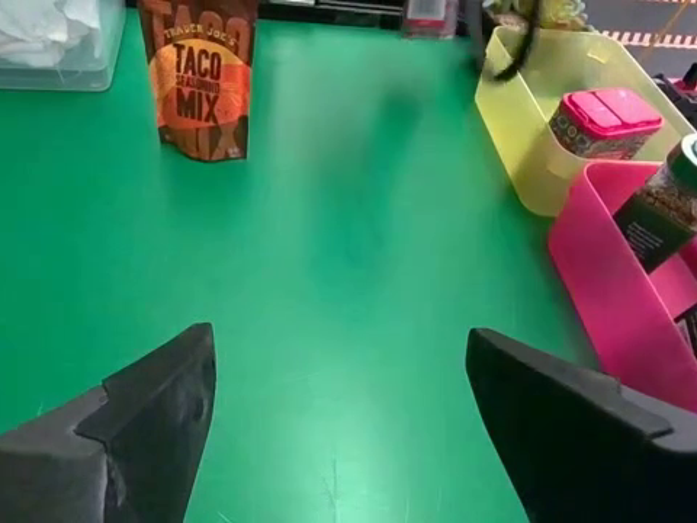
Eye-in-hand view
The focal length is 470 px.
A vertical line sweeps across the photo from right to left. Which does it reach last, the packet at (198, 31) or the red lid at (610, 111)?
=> The packet.
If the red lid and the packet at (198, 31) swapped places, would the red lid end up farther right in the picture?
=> No.
